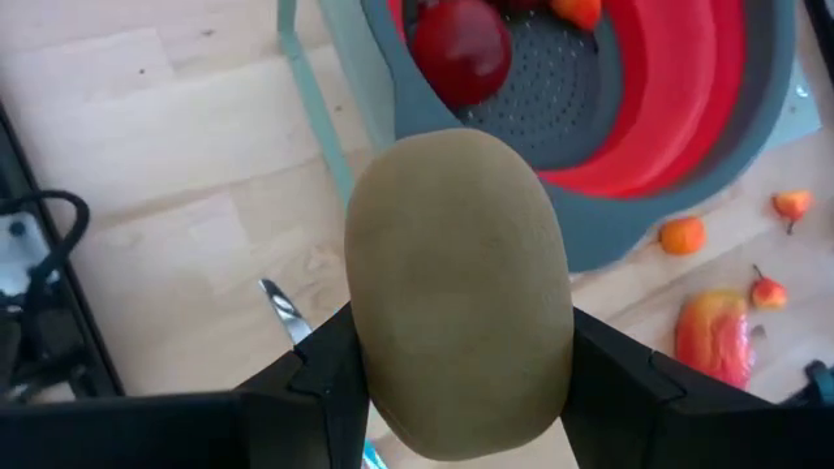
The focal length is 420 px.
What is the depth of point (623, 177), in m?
0.203
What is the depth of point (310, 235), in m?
0.350
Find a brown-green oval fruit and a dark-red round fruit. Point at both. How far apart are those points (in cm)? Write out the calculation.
Brown-green oval fruit: at (459, 300), depth ≈ 7.4 cm
Dark-red round fruit: at (459, 47), depth ≈ 19.0 cm
Offset across the image ≈ 9.8 cm
Depth offset = 19.0 - 7.4 = 11.6 cm
Total distance = √(offset across the image² + depth offset²) = √(9.8² + 11.6²) = 15.2 cm
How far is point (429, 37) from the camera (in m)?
0.192
